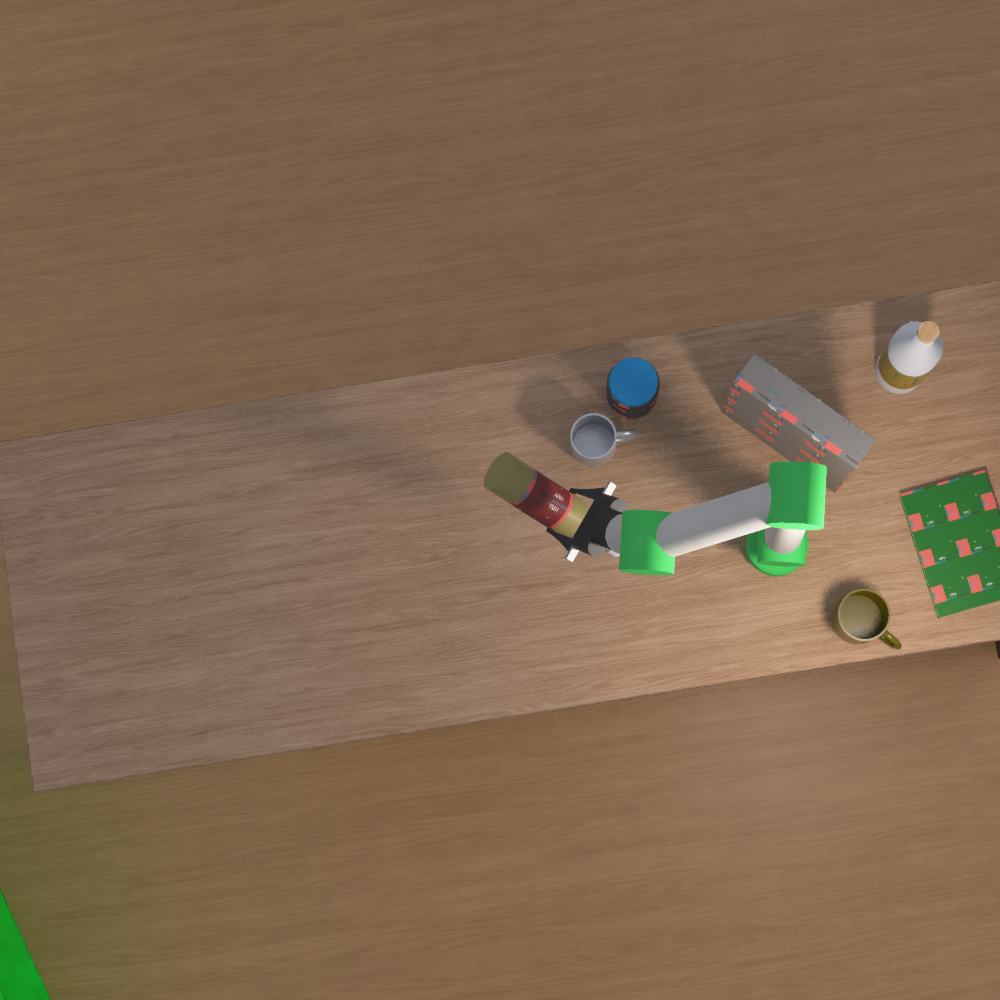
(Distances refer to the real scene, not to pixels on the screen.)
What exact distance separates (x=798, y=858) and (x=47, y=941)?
1469 mm

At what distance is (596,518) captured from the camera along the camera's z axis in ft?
9.496

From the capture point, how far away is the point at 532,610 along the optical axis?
333.1 cm

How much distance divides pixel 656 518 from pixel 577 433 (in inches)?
23.72

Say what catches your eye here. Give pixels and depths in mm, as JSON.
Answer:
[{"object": "mug", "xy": [597, 439], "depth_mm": 3356}]

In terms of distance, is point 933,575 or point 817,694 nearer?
point 933,575

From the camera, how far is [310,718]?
332.7 cm

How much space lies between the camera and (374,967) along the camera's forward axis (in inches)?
162.92

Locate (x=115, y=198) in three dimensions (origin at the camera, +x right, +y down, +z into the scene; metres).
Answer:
(-0.782, -0.613, 4.352)

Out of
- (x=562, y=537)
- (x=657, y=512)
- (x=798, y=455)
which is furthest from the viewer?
(x=798, y=455)

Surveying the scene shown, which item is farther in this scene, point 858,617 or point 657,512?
point 858,617

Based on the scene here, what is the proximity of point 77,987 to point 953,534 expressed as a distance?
6.440 feet

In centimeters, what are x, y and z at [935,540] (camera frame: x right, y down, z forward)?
(67.2, 6.2, 330.0)

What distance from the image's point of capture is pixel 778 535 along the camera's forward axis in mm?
2963

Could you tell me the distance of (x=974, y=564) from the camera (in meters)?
3.292

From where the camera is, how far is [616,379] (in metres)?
3.253

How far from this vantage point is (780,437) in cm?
322.0

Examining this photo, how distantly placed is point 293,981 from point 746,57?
2044 mm
